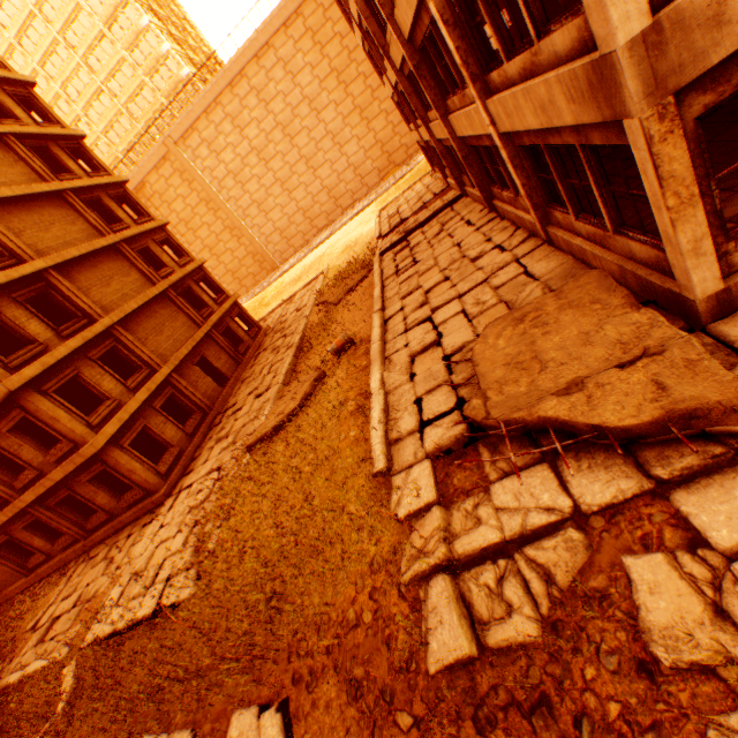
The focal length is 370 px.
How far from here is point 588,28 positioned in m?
3.83

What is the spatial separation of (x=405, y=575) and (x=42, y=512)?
17497mm

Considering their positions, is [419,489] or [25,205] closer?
[419,489]

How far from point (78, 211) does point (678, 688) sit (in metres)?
25.3

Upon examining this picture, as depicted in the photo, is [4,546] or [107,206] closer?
[4,546]

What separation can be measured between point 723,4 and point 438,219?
1476 centimetres

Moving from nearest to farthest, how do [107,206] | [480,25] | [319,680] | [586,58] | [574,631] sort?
1. [574,631]
2. [586,58]
3. [319,680]
4. [480,25]
5. [107,206]

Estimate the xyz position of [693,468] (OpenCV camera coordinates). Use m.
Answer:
(3.34, 1.03, 3.79)

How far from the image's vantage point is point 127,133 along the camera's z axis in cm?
5012

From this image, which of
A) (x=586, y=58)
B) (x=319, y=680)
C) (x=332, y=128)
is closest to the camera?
(x=586, y=58)

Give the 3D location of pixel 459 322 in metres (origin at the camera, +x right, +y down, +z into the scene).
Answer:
(2.20, -1.14, 8.98)

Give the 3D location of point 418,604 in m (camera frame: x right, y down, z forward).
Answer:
(0.64, 3.09, 4.83)

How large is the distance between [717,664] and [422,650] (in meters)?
2.92

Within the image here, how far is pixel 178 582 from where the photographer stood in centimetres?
935

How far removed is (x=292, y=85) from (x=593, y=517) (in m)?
49.1

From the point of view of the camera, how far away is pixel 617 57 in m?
3.49

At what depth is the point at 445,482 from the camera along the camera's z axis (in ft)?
19.0

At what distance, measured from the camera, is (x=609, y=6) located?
10.9ft

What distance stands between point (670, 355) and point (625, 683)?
3.29m

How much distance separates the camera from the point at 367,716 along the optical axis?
4.61 m

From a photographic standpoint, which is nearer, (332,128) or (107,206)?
(107,206)

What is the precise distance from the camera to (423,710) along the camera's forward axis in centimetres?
425

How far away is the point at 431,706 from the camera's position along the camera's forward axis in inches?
166
